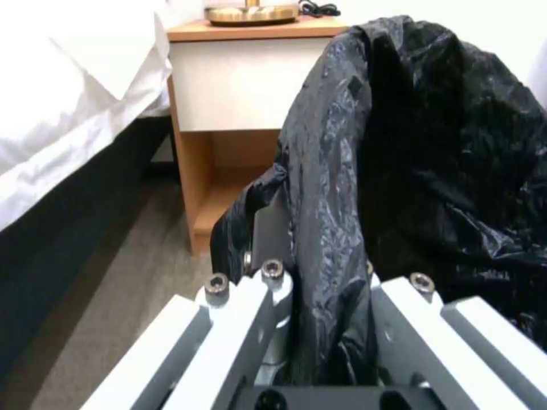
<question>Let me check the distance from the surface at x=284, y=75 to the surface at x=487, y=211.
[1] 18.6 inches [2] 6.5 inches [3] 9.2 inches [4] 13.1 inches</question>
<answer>[1]</answer>
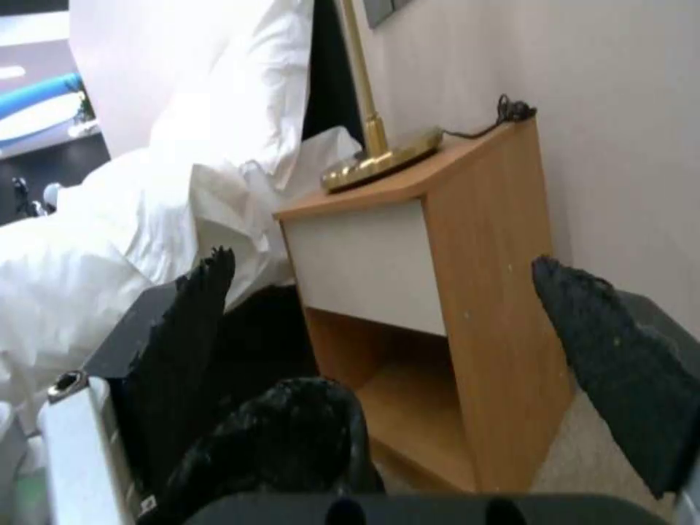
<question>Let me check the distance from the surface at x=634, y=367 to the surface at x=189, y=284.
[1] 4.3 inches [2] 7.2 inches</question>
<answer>[1]</answer>
